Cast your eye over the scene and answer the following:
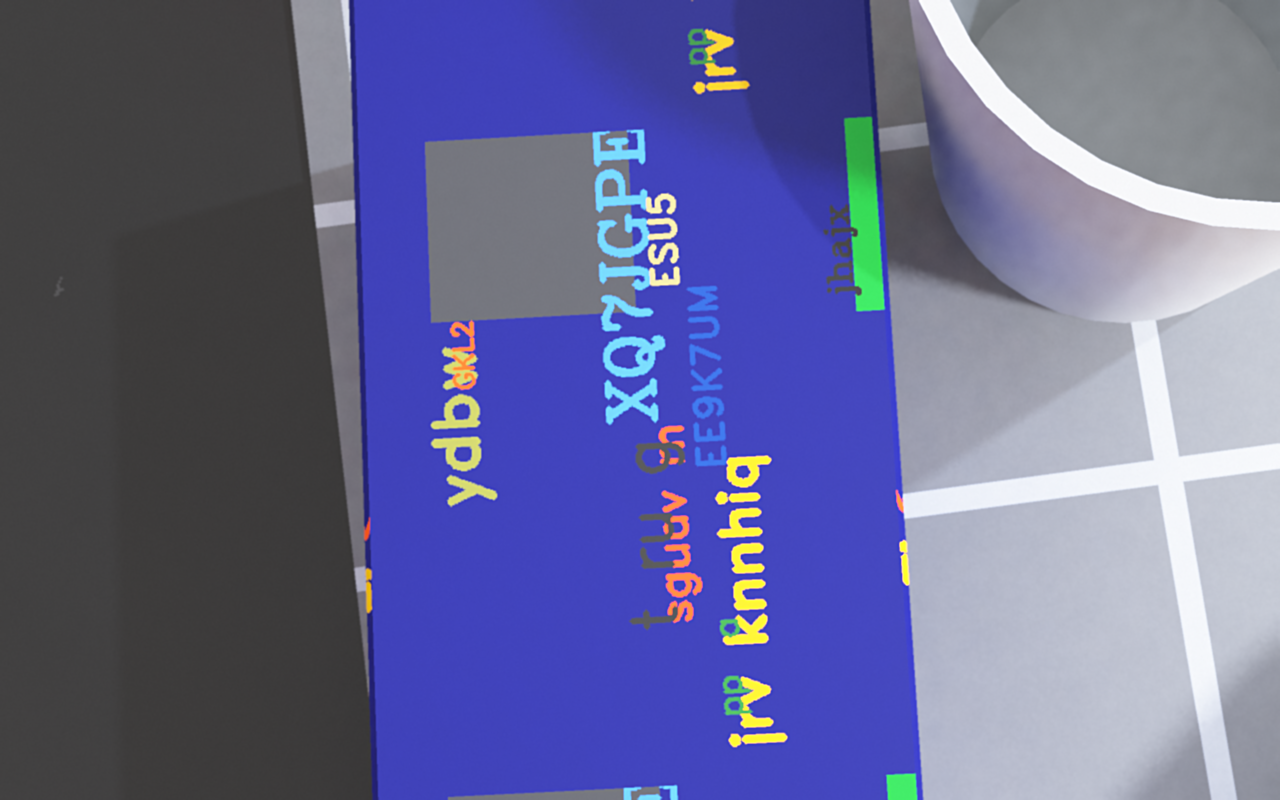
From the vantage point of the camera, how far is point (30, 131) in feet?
1.33

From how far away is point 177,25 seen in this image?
408 millimetres

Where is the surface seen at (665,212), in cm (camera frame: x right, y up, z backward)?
(0.3, 2.3, -31.8)

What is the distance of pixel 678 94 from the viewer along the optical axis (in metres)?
0.32

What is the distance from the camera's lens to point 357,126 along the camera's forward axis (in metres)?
0.32

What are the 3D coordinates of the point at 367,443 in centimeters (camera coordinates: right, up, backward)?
(-3.3, -0.5, -31.5)

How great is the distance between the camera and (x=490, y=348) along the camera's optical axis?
31.6 centimetres

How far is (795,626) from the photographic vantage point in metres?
0.31

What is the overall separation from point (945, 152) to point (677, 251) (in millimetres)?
50

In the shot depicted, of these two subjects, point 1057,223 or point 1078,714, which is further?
point 1078,714

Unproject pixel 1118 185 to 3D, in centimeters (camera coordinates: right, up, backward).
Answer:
(5.2, 2.3, -28.5)

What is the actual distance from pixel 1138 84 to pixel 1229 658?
87mm

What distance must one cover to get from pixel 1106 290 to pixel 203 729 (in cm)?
14.7

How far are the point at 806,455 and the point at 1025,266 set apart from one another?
2.68 inches

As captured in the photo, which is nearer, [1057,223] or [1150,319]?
[1057,223]

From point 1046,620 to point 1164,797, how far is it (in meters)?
0.03

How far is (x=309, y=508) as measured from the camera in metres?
0.39

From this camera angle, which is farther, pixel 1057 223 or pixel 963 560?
pixel 963 560

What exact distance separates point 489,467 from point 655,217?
0.04 m

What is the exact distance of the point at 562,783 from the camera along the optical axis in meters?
0.31

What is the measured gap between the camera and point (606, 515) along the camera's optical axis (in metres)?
0.31
